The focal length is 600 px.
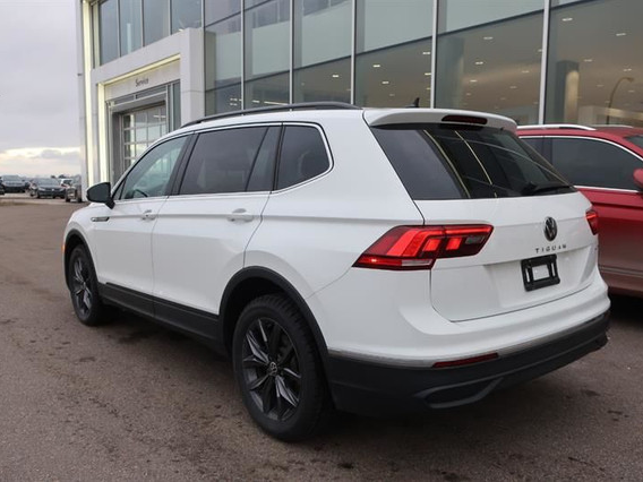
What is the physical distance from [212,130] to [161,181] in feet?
2.19

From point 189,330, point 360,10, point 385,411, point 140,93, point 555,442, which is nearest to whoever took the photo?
point 385,411

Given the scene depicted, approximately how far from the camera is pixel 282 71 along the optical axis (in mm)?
15677

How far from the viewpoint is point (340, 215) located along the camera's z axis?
301 centimetres

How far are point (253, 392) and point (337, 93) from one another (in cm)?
1128

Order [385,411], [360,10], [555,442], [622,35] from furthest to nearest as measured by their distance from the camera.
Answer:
[360,10], [622,35], [555,442], [385,411]

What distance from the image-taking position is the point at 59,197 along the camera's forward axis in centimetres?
4068

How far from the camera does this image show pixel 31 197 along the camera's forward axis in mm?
41370

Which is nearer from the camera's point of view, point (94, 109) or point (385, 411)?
point (385, 411)

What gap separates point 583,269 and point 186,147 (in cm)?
286

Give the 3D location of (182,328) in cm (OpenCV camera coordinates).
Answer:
(-96, 61, 418)

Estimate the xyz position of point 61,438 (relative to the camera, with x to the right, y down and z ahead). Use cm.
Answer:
(-148, 112, 342)

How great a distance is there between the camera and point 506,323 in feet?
9.61

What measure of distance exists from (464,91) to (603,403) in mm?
8522

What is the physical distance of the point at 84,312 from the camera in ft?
19.4

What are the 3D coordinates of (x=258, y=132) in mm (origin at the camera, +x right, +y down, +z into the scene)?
(-402, -690, 3857)

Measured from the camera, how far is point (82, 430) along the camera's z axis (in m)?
3.53

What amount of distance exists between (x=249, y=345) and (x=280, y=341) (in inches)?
11.1

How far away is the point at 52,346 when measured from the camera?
5.15 metres

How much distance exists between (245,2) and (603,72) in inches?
417

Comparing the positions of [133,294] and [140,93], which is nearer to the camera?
[133,294]

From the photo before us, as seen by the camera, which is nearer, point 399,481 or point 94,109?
point 399,481

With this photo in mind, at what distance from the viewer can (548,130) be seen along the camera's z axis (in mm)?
6289
